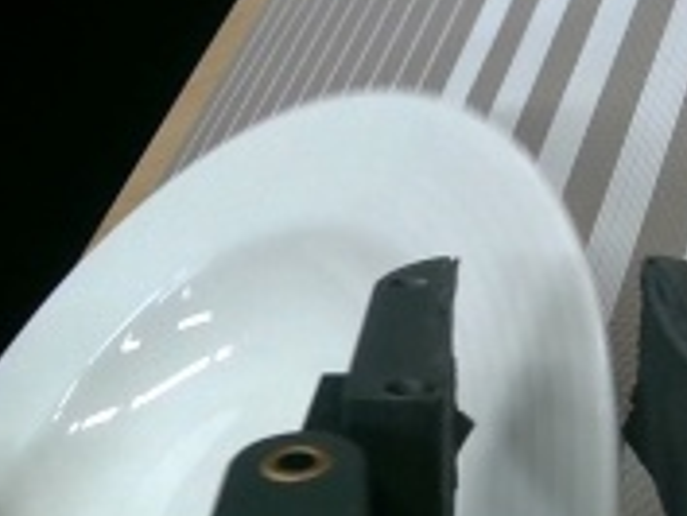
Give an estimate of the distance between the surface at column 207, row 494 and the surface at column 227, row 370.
1.2 inches.
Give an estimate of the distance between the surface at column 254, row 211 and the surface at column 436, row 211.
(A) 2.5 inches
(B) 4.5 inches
(A)
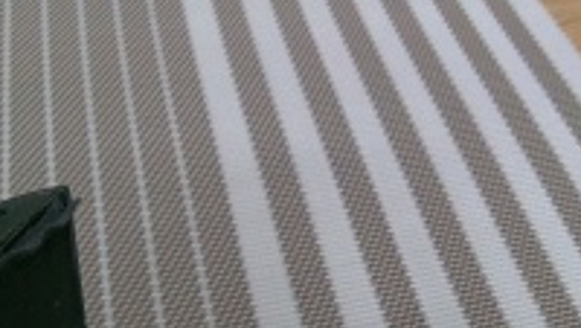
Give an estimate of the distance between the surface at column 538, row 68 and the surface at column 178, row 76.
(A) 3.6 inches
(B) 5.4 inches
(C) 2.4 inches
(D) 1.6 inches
(B)
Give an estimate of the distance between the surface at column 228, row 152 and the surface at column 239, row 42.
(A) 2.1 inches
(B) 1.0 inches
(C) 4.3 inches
(A)
